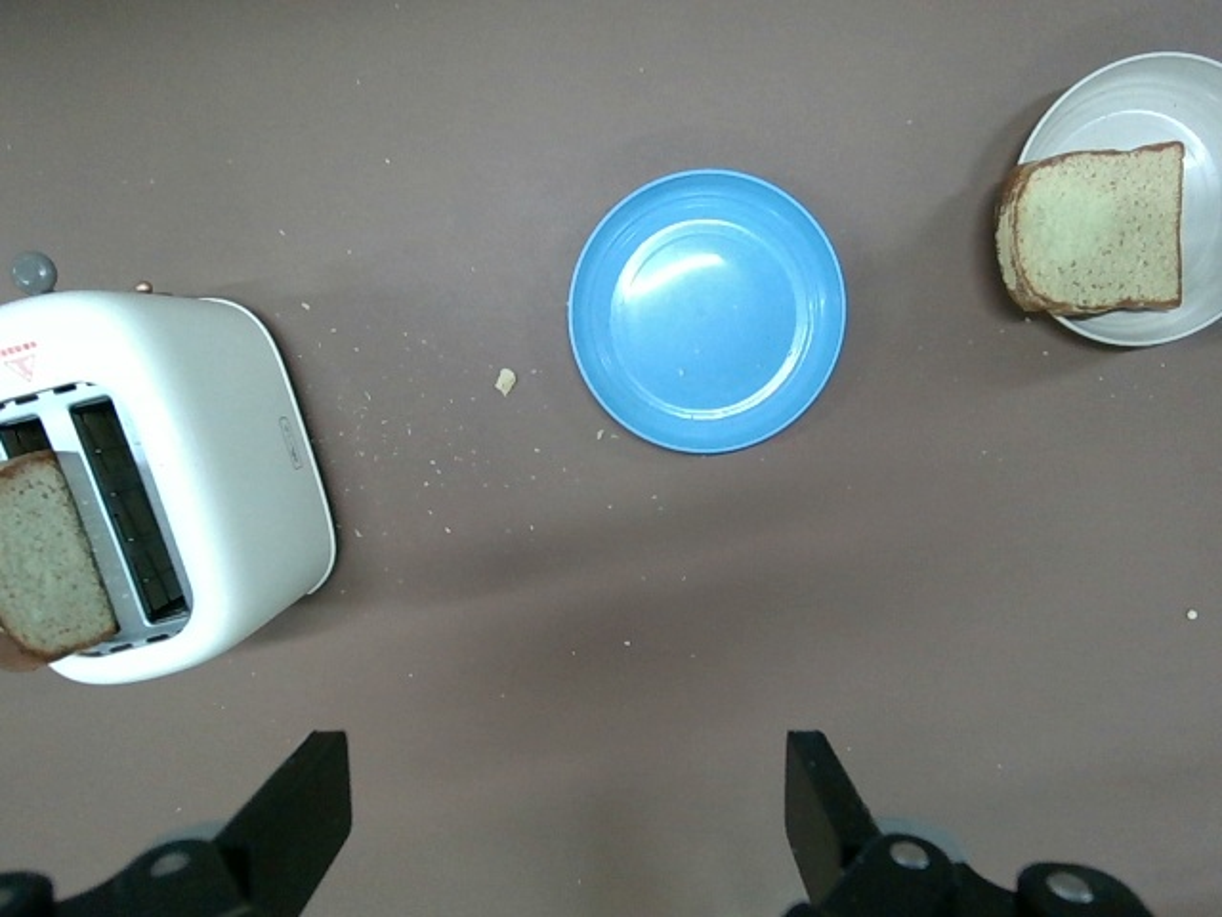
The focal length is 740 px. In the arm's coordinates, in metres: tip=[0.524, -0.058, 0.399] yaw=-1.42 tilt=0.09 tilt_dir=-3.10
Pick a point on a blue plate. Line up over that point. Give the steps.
Blue plate: at (707, 297)
Going straight down, the gripper lands at: (608, 452)
Offset right in the image ≈ 0.074 m
Offset up in the image ≈ 0.114 m
Image right, in the arm's axes = (cos(yaw), sin(yaw)) = (cos(-1.42), sin(-1.42)) = (0.150, -0.989)
Image up, in the arm's axes = (-sin(yaw), cos(yaw)) = (0.989, 0.150)
Move = offset right * image right + offset up * image up = 0.074 * (0.150, -0.989) + 0.114 * (0.989, 0.150) = (0.124, -0.056) m
New position = tip + move = (0.524, -0.058) + (0.124, -0.056) = (0.648, -0.114) m
Length of the move = sqrt(0.124^2 + (-0.056)^2) = 0.136 m
Lined up already (within 0.02 m)? 0.136 >= 0.02, so no
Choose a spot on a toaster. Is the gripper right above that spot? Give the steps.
Toaster: at (159, 396)
Going straight down, the gripper lands at: (608, 452)
Offset right in the image ≈ -0.240 m
Offset up in the image ≈ 0.062 m
Image right, in the arm's axes = (cos(yaw), sin(yaw)) = (cos(-1.42), sin(-1.42)) = (0.150, -0.989)
Image up, in the arm's axes = (-sin(yaw), cos(yaw)) = (0.989, 0.150)
Move = offset right * image right + offset up * image up = -0.240 * (0.150, -0.989) + 0.062 * (0.989, 0.150) = (0.025, 0.247) m
New position = tip + move = (0.524, -0.058) + (0.025, 0.247) = (0.549, 0.189) m
Length of the move = sqrt(0.025^2 + 0.247^2) = 0.248 m
Lined up (within 0.02 m)? 0.248 >= 0.02, so no
